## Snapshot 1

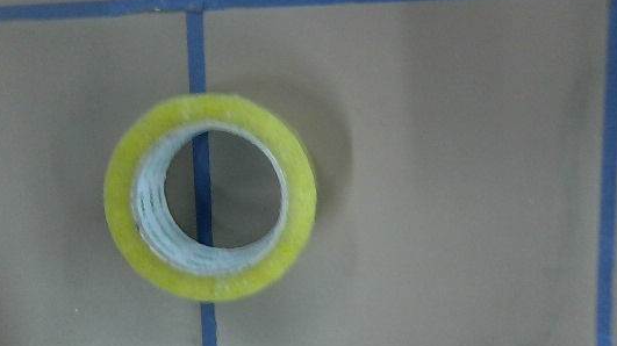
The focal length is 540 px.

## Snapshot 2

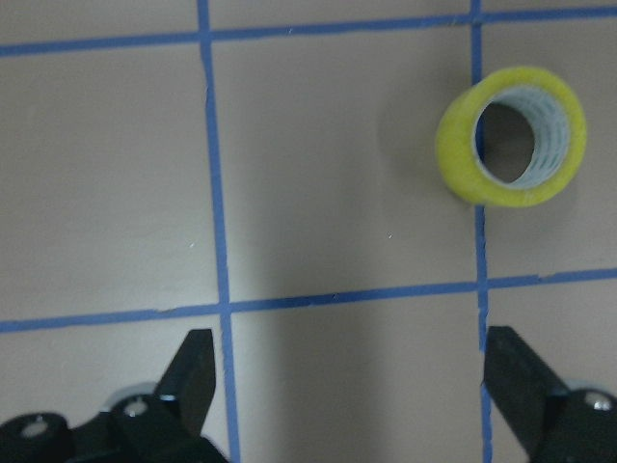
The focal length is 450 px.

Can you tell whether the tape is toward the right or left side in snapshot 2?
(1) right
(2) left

(1) right

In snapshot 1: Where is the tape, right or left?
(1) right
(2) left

(2) left

